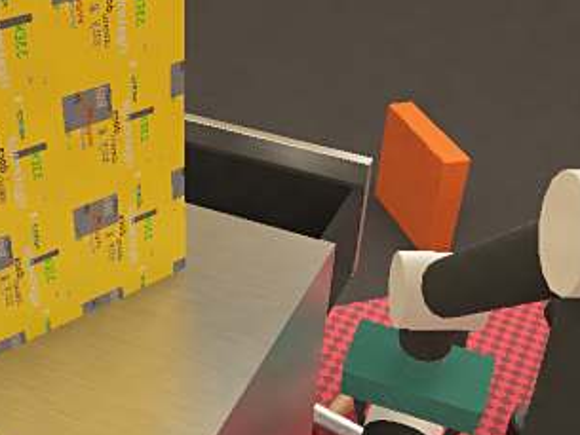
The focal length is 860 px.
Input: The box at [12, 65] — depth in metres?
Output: The box at [12, 65] sits about 0.461 meters away.
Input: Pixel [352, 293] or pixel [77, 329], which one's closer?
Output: I'd say pixel [77, 329].
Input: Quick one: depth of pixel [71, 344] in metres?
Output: That's 0.560 meters.
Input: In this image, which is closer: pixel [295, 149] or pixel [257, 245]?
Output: The closer one is pixel [257, 245].
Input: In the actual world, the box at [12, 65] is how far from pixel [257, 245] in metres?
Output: Looks like 0.262 meters.
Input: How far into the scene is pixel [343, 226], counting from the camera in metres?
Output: It's 0.788 meters away.
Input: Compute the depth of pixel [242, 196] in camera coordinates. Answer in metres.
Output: Pixel [242, 196] sits about 0.876 meters away.
